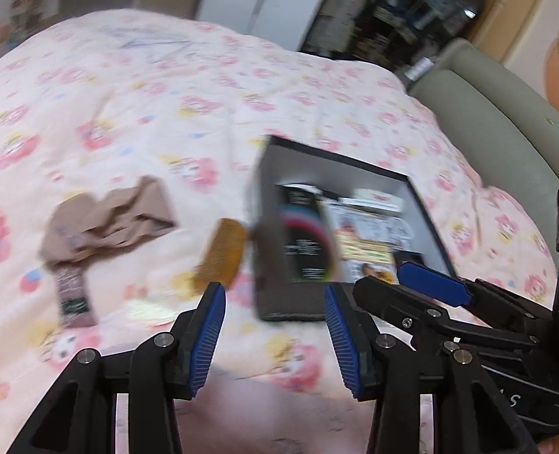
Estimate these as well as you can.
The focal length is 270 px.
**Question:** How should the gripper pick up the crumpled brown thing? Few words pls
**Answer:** Pinch a raised fold and lift gently

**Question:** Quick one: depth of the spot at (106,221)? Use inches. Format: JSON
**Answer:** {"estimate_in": 10.9}

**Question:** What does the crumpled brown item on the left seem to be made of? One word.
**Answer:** Fabric

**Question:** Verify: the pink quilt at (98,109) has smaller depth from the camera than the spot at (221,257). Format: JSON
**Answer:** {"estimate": false}

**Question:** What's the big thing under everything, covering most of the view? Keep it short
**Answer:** Floral-patterned bedding

